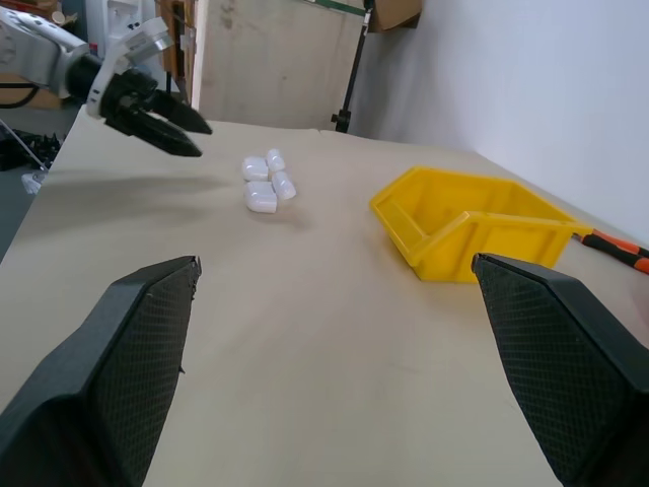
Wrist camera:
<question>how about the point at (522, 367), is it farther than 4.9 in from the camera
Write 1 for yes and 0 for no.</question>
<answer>0</answer>
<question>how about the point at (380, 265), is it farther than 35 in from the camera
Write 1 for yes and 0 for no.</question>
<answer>0</answer>
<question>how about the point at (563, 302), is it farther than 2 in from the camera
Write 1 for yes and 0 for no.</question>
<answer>1</answer>
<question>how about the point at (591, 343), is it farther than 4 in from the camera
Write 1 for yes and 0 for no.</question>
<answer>0</answer>
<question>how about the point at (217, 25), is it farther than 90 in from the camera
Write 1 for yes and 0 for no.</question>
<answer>0</answer>
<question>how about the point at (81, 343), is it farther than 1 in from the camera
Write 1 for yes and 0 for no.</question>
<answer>1</answer>
